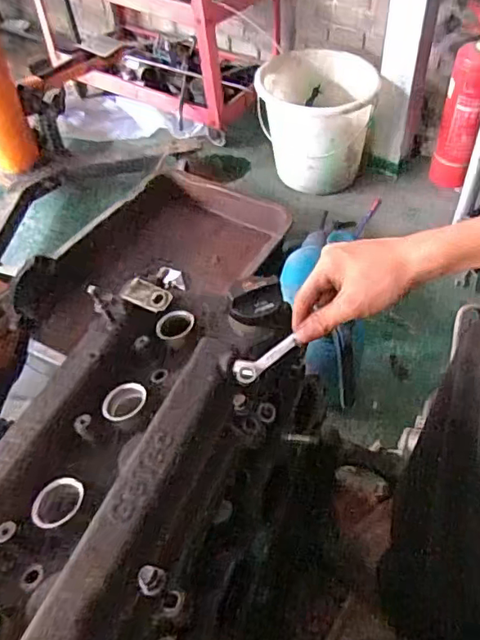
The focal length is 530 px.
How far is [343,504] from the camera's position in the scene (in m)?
0.688

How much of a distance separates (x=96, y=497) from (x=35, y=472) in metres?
0.048

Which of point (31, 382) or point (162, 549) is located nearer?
point (162, 549)

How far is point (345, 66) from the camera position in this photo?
1.458 meters

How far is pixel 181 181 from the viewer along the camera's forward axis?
145.6 centimetres

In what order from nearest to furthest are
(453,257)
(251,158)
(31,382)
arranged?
(453,257)
(31,382)
(251,158)

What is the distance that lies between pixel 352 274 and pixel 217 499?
0.211 metres

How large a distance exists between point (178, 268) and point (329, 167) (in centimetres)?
50.7

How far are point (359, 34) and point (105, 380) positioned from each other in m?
1.560

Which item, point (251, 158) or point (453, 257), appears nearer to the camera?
point (453, 257)

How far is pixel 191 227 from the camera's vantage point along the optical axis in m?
1.420

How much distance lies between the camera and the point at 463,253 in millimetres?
380

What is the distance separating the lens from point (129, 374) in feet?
1.623

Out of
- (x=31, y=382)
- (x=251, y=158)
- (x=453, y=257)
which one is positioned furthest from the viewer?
(x=251, y=158)

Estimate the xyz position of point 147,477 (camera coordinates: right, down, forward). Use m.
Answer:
(-0.060, 0.110, 0.402)

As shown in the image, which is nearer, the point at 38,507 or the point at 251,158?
the point at 38,507

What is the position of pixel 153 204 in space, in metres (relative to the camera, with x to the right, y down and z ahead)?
(-0.210, -0.307, 1.417)

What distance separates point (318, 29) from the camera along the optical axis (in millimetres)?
1693

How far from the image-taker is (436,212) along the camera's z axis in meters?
1.503

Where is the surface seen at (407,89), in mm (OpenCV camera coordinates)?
(497, -677, 1444)

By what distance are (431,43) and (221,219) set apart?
824 millimetres

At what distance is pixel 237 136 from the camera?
168.3 cm

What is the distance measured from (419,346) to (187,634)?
2.976ft
